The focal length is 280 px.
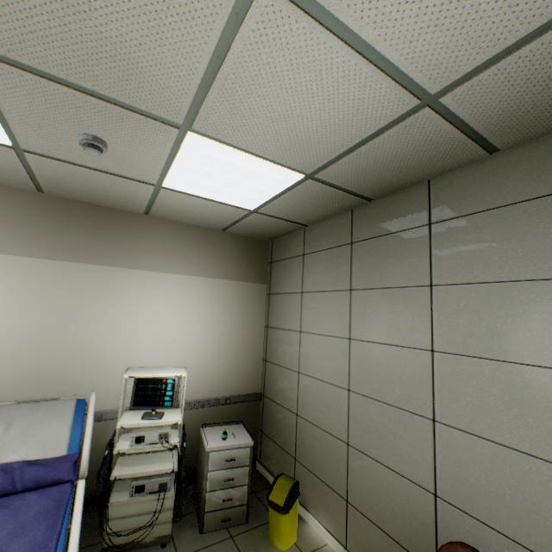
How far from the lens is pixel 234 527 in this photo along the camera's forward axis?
279cm

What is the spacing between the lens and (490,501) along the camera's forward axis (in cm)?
166

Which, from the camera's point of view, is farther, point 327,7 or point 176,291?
point 176,291

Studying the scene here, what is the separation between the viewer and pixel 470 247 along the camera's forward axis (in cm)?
191

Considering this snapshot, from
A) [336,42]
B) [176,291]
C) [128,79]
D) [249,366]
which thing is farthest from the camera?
[249,366]

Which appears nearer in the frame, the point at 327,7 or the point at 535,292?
the point at 327,7

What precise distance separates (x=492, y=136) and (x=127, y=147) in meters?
2.41

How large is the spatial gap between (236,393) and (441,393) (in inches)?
106

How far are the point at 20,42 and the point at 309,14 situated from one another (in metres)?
1.28

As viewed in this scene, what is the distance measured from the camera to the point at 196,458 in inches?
138

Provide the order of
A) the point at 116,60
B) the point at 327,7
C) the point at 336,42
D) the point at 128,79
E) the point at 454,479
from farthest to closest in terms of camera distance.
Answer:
the point at 454,479 → the point at 128,79 → the point at 116,60 → the point at 336,42 → the point at 327,7

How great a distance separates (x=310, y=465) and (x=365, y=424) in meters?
1.00

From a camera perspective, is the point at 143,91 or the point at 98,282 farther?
the point at 98,282

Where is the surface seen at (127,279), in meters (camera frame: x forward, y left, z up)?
(3.28, 1.77, -0.04)

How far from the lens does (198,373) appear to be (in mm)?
3625

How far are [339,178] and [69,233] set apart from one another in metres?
2.91

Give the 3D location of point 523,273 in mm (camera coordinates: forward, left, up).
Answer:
(1653, -1480, 13)

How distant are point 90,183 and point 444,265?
3.16m

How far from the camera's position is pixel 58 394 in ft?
9.37

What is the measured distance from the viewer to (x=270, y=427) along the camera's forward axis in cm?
375

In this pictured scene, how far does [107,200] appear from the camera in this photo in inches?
119

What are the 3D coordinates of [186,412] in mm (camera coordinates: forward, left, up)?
(3502, 1133, -1735)

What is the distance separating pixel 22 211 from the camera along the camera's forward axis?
9.32 ft
